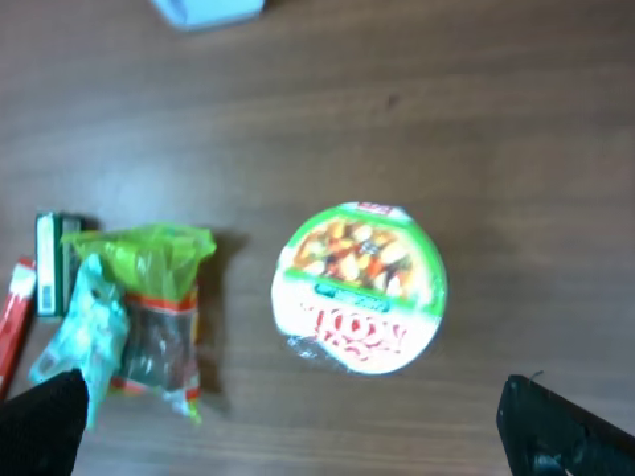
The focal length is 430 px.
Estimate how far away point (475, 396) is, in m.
0.321
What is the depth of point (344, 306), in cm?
23.8
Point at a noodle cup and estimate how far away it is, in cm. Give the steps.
Location: (360, 284)
Opposite edges: (277, 266), (445, 305)
Span in the image = √((445 − 277)² + (305 − 266)²) = 172 px
Real span ≈ 9.4 cm
Depth = focal length × real span ÷ span in the image = 430 × 9.4 ÷ 172 = 23.5 cm
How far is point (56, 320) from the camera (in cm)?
40.7
